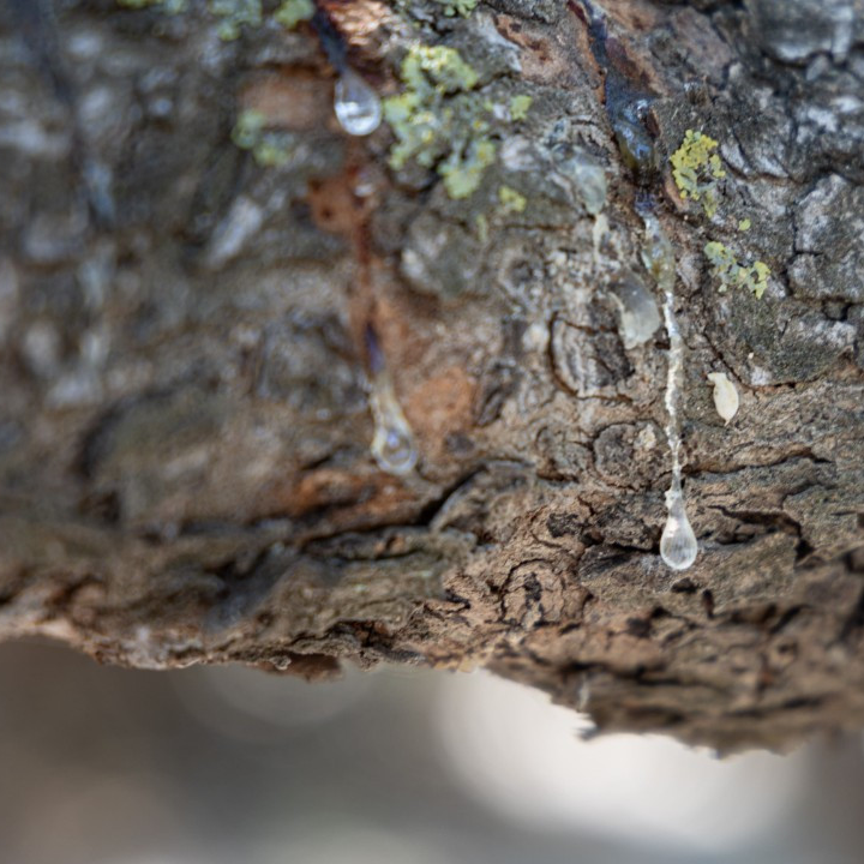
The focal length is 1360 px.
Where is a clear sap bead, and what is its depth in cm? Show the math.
Position in the image: (391, 433)
Edge pixels: (379, 383), (401, 475)
Size in pixels = √((401 - 379)² + (475 - 383)²) = 95 px
Real size ≈ 1.2 cm
Distance = focal length · real size / size in pixels = 1360 · 1.2 / 95 = 17.2 cm
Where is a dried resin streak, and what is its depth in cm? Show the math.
Position in the image: (675, 496)
Edge pixels: (647, 201), (684, 569)
Size in pixels = √((684 - 647)² + (569 - 201)²) = 370 px
Real size ≈ 5.4 cm
Distance = focal length · real size / size in pixels = 1360 · 5.4 / 370 = 19.8 cm
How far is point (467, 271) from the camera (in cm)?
17.7
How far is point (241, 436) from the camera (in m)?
0.171
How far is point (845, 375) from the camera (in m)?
0.204
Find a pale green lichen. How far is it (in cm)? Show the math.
Position in the image: (441, 119)
Edge pixels: (419, 45), (465, 197)
Size in pixels = √((465 - 419)² + (197 - 45)²) = 159 px
Real size ≈ 2.1 cm
Distance = focal length · real size / size in pixels = 1360 · 2.1 / 159 = 18.0 cm
